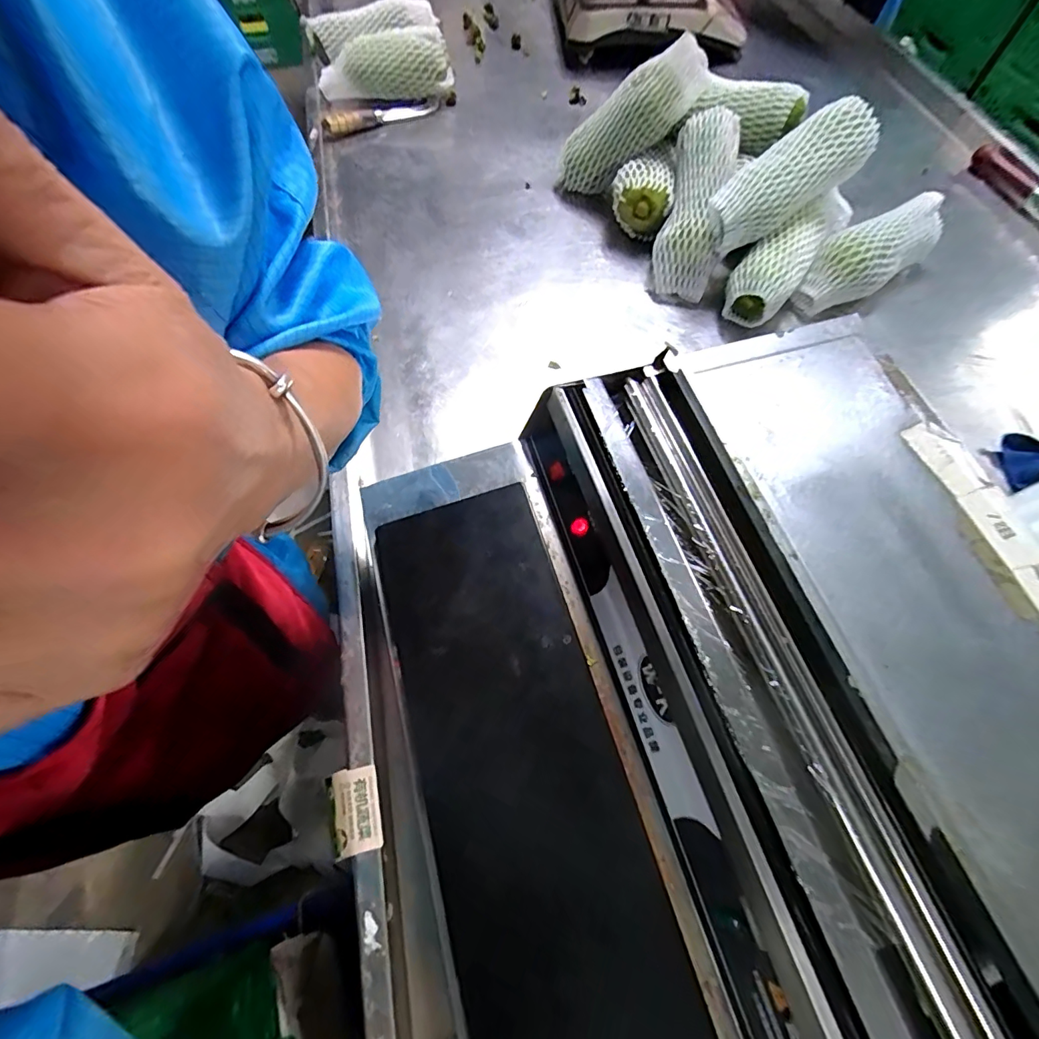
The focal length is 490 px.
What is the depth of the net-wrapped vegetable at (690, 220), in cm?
65.3
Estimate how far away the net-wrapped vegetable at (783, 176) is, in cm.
60.5
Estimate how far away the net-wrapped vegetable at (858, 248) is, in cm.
64.9
